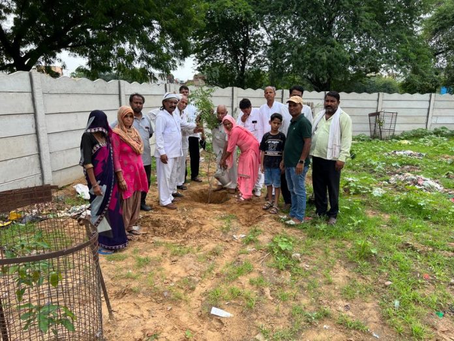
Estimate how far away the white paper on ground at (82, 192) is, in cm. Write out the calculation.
Edges: (74, 189), (89, 189)
Real size: about 24.6 cm
Size in pixels = 89 - 74 = 15 px
Focal length: about 320 px
Distance = focal length * real size / size in pixels = 320 * 24.6 / 15 = 524.8 cm
